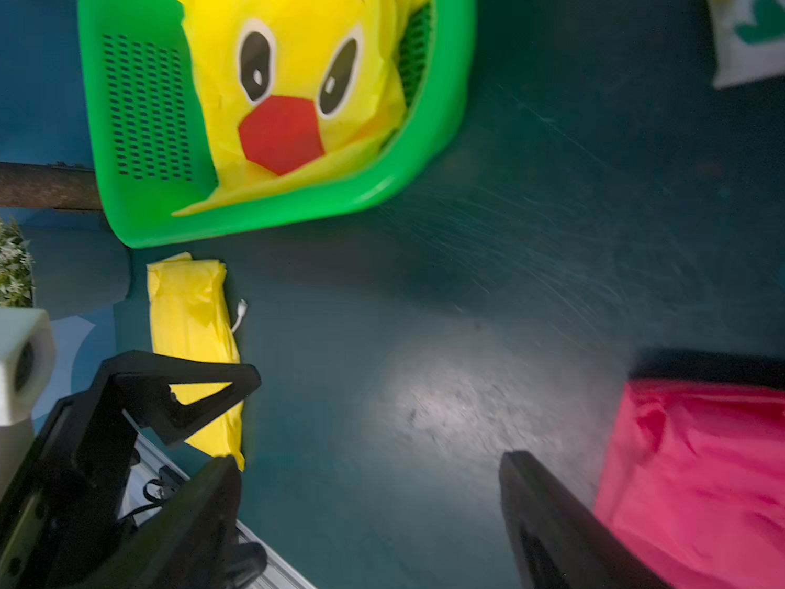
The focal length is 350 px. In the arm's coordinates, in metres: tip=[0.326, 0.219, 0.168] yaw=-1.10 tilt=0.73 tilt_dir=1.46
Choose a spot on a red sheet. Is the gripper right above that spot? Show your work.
Red sheet: at (732, 487)
Where the gripper would land: (513, 355)
Error right in the picture ~ 0.098 m
Error up in the picture ~ -0.037 m
Picture right, in the arm's axes = (cos(yaw), sin(yaw)) = (cos(-1.10), sin(-1.10)) = (0.454, -0.891)
Picture up, in the arm's axes = (-sin(yaw), cos(yaw)) = (0.891, 0.454)
Move = error right * picture right + error up * picture up = 0.098 * (0.454, -0.891) + (-0.037) * (0.891, 0.454) = (0.012, -0.104) m
Goal = tip + move = (0.326, 0.219) + (0.012, -0.104) = (0.338, 0.115) m
Length of the move = sqrt(0.012**2 + (-0.104)**2) = 0.105 m
Lined up (within 0.02 m)? 0.105 >= 0.02, so no
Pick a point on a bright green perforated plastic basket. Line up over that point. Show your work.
Bright green perforated plastic basket: at (146, 123)
Where the gripper would land: (513, 355)
Error right in the picture ~ -0.352 m
Error up in the picture ~ 0.185 m
Picture right, in the arm's axes = (cos(yaw), sin(yaw)) = (cos(-1.10), sin(-1.10)) = (0.454, -0.891)
Picture up, in the arm's axes = (-sin(yaw), cos(yaw)) = (0.891, 0.454)
Move = error right * picture right + error up * picture up = -0.352 * (0.454, -0.891) + 0.185 * (0.891, 0.454) = (0.005, 0.398) m
Goal = tip + move = (0.326, 0.219) + (0.005, 0.398) = (0.331, 0.617) m
Length of the move = sqrt(0.005**2 + 0.398**2) = 0.398 m
Lined up to begin with (within 0.02 m)? 0.398 >= 0.02, so no
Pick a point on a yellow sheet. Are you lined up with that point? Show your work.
Yellow sheet: at (188, 313)
Where the gripper would land: (513, 355)
Error right in the picture ~ -0.375 m
Error up in the picture ~ -0.010 m (measured in the arm's xy plane; from this camera angle, the point appears above the landing spot)
Picture right, in the arm's axes = (cos(yaw), sin(yaw)) = (cos(-1.10), sin(-1.10)) = (0.454, -0.891)
Picture up, in the arm's axes = (-sin(yaw), cos(yaw)) = (0.891, 0.454)
Move = error right * picture right + error up * picture up = -0.375 * (0.454, -0.891) + (-0.010) * (0.891, 0.454) = (-0.179, 0.330) m
Goal = tip + move = (0.326, 0.219) + (-0.179, 0.330) = (0.147, 0.549) m
Length of the move = sqrt((-0.179)**2 + 0.330**2) = 0.375 m
Lined up (within 0.02 m)? 0.375 >= 0.02, so no
